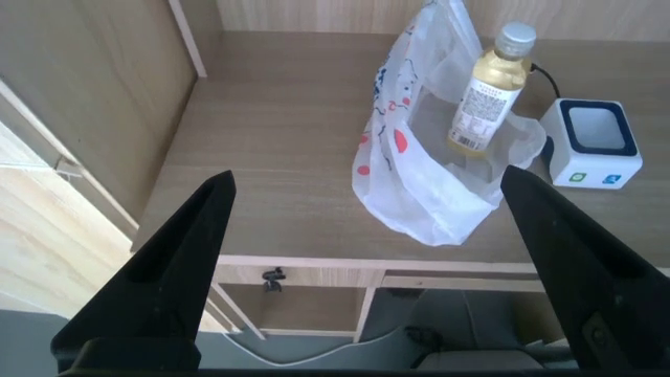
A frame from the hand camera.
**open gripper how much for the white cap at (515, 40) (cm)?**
4 cm

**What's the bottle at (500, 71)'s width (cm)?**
6 cm

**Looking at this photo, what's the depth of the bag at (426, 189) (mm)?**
381 mm

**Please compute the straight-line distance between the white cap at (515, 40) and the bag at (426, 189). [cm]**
19 cm

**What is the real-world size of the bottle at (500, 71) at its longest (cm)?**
18 cm

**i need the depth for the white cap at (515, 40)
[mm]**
369 mm

